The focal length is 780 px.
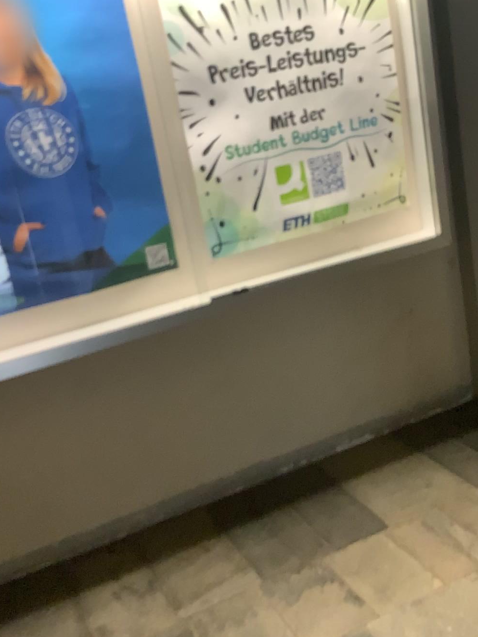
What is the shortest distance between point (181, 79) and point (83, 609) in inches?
66.8

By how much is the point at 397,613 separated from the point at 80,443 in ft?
3.84

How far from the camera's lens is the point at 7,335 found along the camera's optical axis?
8.11 ft

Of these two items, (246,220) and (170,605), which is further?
(246,220)

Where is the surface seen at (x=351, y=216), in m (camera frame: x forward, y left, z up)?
(2.86, -0.42, 0.38)

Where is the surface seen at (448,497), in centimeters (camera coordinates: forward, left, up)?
(264, -71, -61)

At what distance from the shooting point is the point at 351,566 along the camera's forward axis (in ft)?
7.87

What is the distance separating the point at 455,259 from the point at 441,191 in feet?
1.04

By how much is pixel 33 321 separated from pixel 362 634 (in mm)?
1342

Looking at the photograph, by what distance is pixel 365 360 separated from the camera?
10.1 feet

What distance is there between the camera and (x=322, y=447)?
10.1 feet

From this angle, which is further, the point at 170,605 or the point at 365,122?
the point at 365,122

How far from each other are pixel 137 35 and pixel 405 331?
5.02ft

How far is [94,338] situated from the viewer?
97.6 inches

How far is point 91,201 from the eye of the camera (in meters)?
2.48

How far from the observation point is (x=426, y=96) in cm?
283

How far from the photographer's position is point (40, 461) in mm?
2644

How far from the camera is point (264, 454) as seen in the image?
2.99 m

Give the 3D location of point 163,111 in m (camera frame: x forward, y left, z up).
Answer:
(2.51, 0.25, 0.67)

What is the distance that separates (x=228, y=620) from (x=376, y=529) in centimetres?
58
